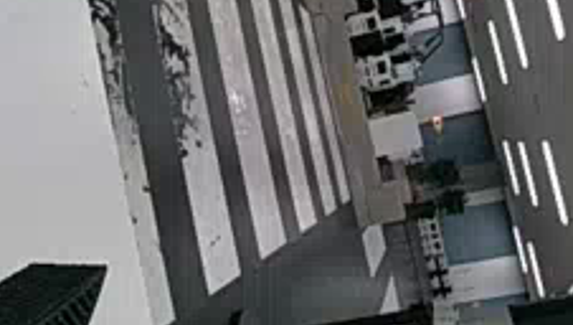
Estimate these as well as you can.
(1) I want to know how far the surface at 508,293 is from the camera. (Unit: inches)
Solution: Somewhere near 562.9 in.
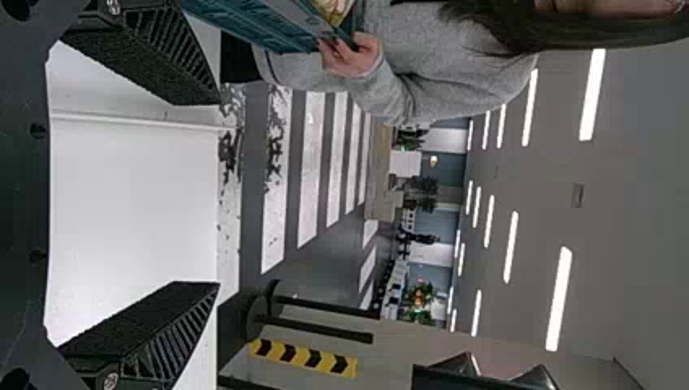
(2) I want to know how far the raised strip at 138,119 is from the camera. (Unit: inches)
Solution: Somewhere near 18.5 in.
